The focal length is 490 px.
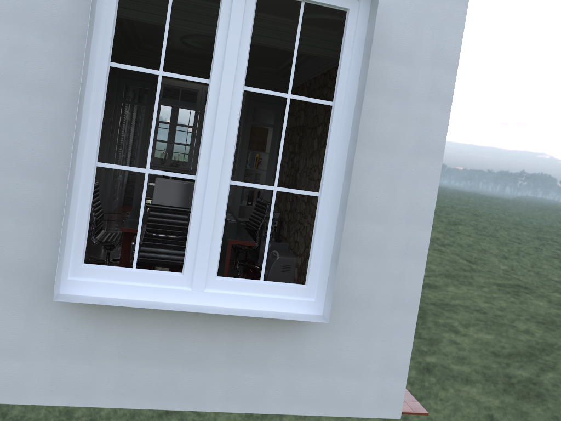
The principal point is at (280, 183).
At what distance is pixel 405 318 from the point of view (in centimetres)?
320

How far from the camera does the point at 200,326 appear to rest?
9.61ft

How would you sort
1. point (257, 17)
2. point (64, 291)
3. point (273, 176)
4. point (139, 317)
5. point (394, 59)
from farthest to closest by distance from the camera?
1. point (273, 176)
2. point (257, 17)
3. point (394, 59)
4. point (139, 317)
5. point (64, 291)

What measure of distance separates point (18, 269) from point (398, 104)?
2446mm

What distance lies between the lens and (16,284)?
2.71 meters

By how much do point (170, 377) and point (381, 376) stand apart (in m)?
1.35

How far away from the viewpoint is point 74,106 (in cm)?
270

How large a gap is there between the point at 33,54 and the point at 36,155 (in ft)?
1.80

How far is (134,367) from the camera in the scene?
2.87 meters

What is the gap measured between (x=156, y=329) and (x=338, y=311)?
3.69ft

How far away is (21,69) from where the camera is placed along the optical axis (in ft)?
8.63

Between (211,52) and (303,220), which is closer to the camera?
(303,220)

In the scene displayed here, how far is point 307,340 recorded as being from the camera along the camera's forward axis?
3071 mm

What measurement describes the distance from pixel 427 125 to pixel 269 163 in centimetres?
550

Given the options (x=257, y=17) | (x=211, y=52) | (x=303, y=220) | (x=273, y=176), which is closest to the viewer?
(x=257, y=17)

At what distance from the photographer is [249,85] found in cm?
832

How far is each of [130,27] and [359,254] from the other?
15.5 ft

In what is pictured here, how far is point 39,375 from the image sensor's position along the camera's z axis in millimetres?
2764

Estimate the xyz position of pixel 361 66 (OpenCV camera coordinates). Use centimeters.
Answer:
(48, -69, 286)

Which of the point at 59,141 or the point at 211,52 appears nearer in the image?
the point at 59,141

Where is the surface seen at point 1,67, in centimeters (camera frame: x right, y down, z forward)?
(-150, -62, 261)

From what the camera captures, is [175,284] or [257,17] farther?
[257,17]

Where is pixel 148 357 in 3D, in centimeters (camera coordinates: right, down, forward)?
(-78, 103, 288)
